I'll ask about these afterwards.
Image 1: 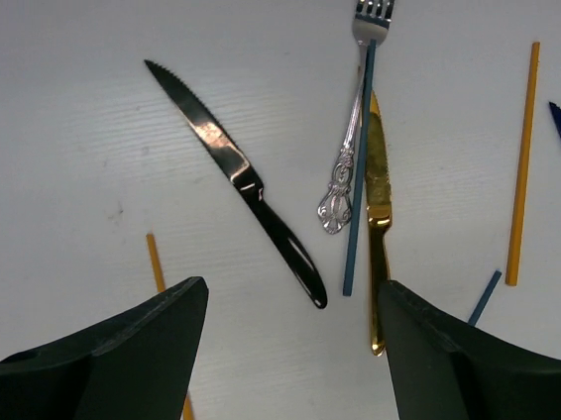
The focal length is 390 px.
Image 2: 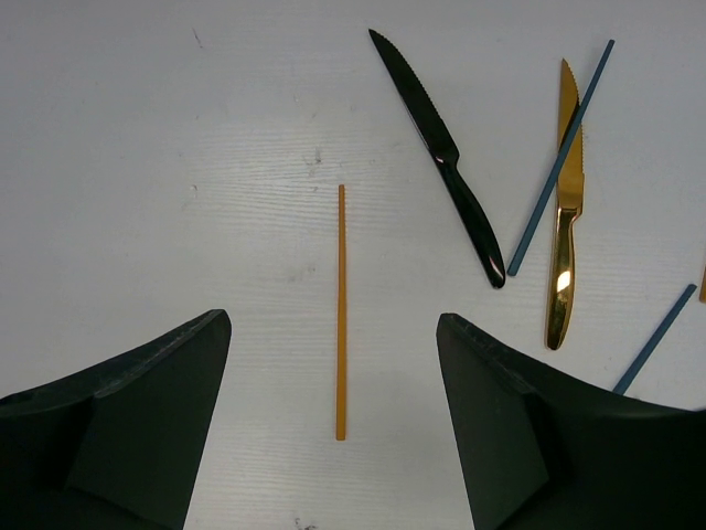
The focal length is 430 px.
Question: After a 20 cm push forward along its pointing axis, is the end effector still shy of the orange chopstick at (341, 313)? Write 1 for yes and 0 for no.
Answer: 0

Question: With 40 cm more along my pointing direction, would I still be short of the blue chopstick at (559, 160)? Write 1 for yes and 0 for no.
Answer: 0

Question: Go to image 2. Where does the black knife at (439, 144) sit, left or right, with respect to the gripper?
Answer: right

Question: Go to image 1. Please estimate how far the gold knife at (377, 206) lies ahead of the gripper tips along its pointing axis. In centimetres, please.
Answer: 12.5 cm

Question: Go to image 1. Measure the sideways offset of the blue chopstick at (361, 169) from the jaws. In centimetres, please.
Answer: right by 4.5 cm

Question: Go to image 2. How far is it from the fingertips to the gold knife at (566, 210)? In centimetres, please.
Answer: 24.4 cm

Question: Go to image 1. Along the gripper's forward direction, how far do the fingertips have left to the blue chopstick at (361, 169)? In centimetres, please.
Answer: 14.2 cm

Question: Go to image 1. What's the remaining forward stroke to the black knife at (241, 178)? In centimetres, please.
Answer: 13.1 cm

